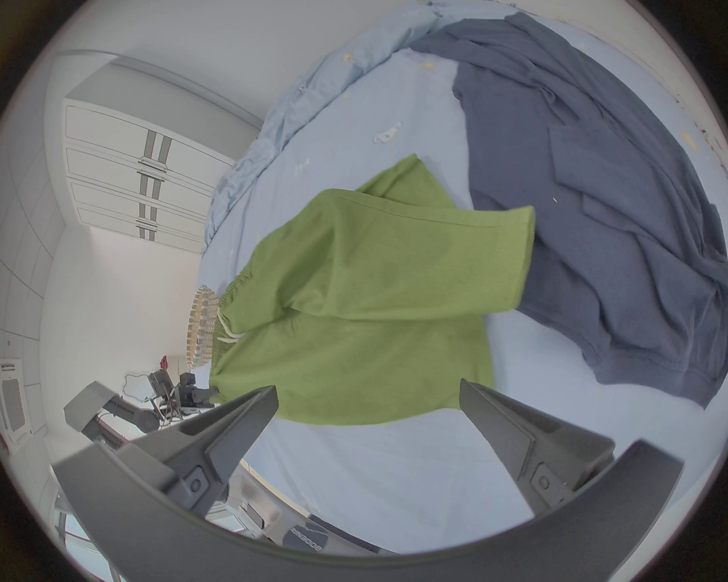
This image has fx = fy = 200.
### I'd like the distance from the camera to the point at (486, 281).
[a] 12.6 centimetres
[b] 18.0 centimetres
a

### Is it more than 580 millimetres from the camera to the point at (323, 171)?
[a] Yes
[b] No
b

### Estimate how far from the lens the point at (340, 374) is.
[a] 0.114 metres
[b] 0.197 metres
b

